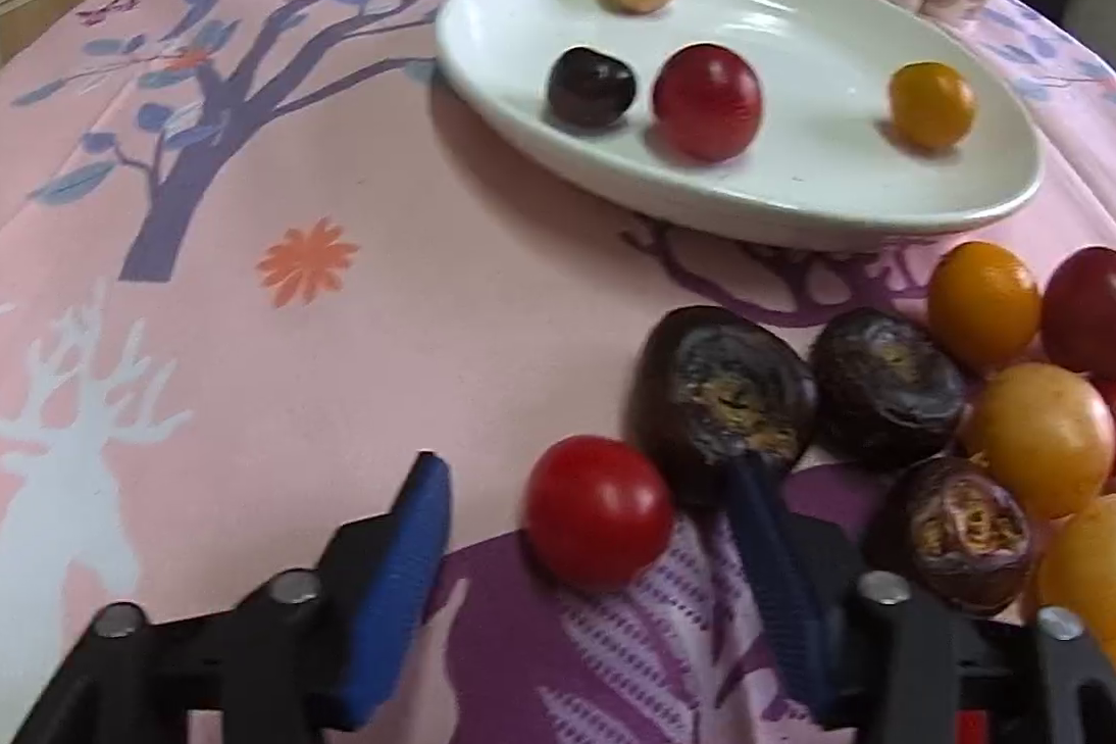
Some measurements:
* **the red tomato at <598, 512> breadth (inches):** 1.1
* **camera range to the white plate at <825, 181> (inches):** 8.3
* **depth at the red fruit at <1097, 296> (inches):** 5.3
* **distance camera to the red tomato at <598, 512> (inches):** 4.4
